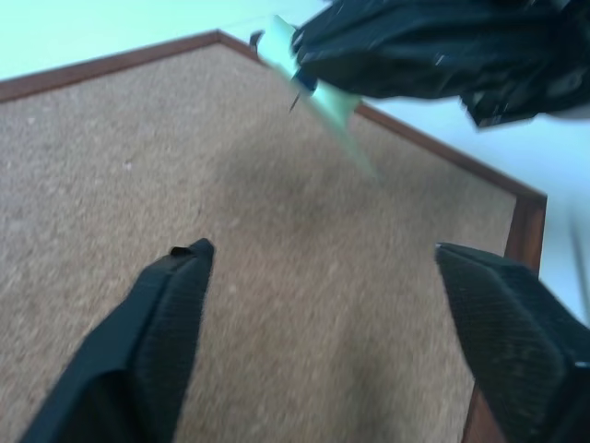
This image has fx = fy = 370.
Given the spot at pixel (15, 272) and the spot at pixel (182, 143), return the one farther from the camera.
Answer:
spot at pixel (182, 143)
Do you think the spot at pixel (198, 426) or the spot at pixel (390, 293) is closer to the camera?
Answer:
spot at pixel (198, 426)
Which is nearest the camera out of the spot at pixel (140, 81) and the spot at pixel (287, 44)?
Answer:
spot at pixel (287, 44)
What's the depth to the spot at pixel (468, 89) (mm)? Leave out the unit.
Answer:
116
